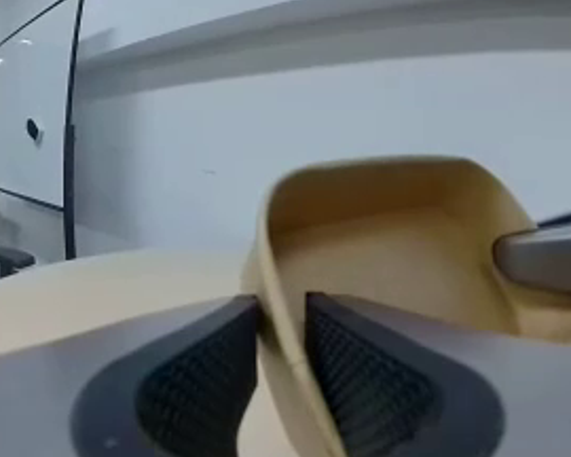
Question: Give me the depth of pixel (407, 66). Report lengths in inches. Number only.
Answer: 30.5

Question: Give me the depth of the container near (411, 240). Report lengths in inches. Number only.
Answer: 6.4

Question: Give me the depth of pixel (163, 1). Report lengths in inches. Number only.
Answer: 35.9

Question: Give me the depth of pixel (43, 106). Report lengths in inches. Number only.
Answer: 41.7

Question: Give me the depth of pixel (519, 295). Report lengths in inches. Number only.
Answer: 6.3

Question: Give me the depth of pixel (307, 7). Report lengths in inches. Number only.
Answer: 29.9

